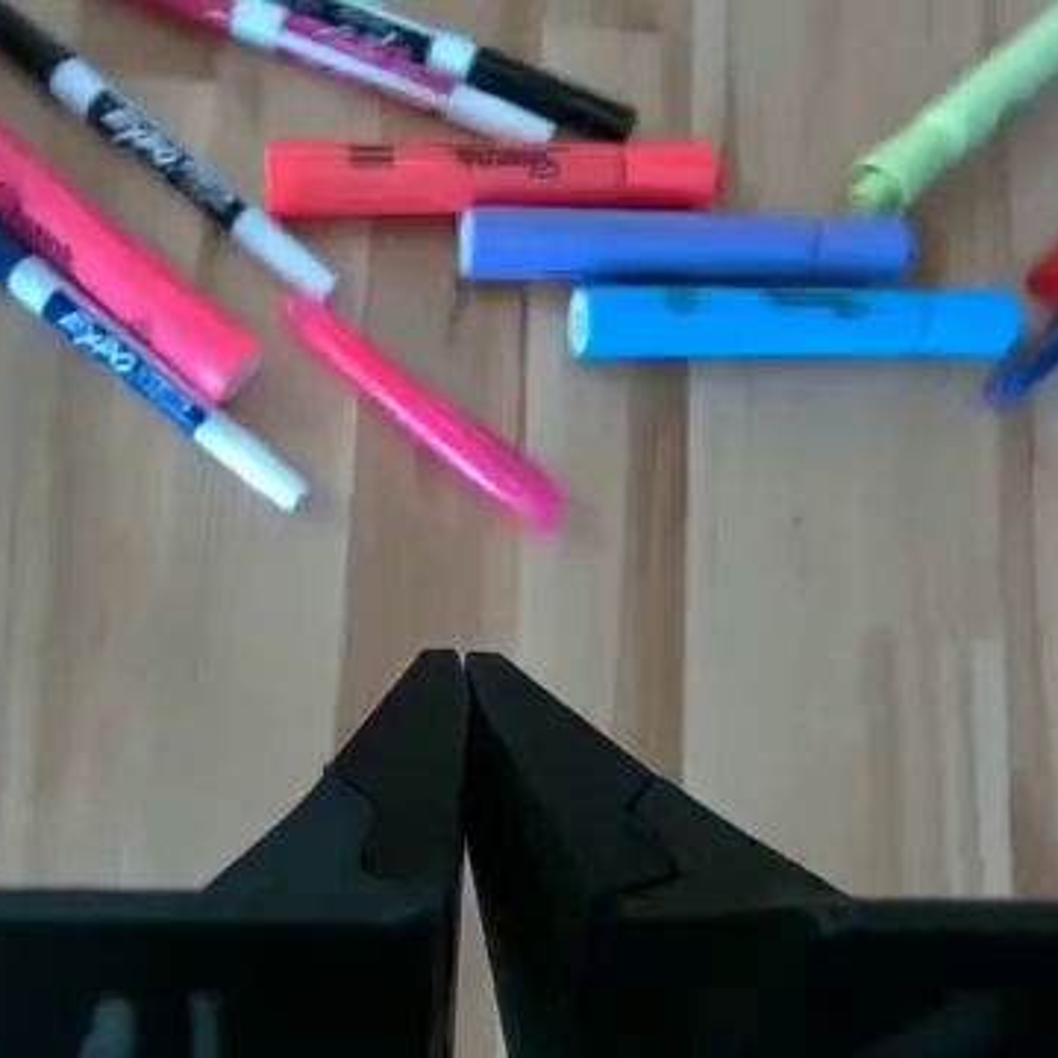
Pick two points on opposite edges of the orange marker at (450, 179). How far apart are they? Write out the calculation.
True size ≈ 11.7 cm
Endpoints: (265, 179), (718, 179)
Size in pixels = 718 - 265 = 453 px
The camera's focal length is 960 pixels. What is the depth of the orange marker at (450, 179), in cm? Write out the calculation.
Distance = focal length × true size / size in pixels = 960 × 11.7 / 453 = 24.8 cm
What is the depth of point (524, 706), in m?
0.09
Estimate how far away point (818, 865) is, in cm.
23.7
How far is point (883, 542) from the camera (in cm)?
25.2
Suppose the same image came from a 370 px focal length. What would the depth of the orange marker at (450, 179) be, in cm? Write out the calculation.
Distance = focal length × true size / size in pixels = 370 × 11.7 / 453 = 9.6 cm
